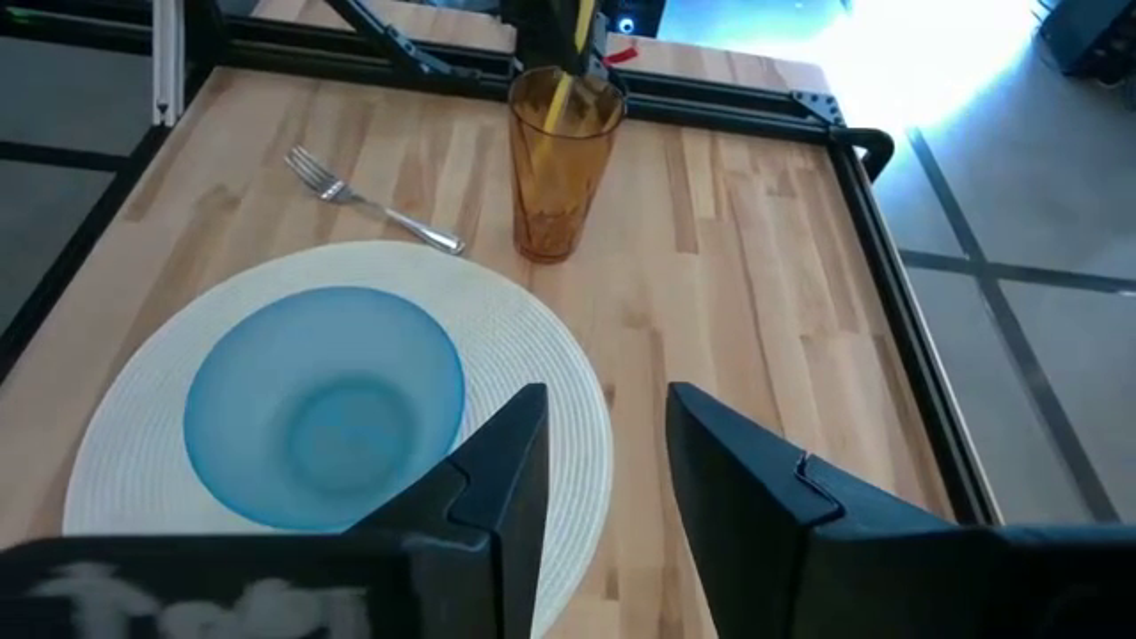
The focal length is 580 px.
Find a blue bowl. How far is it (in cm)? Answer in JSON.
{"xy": [325, 402], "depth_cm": 43.7}
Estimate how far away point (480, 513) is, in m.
0.061
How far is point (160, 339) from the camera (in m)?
0.445
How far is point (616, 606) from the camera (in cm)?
38.7
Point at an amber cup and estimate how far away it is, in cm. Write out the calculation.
Pixel: (561, 144)
Opposite edges: (512, 151), (599, 180)
Size in the image = sqrt((599 - 512)**2 + (180 - 151)**2) = 92 px
Actual size ~ 7.2 cm
Depth = focal length * actual size / size in the image = 580 * 7.2 / 92 = 45.4 cm
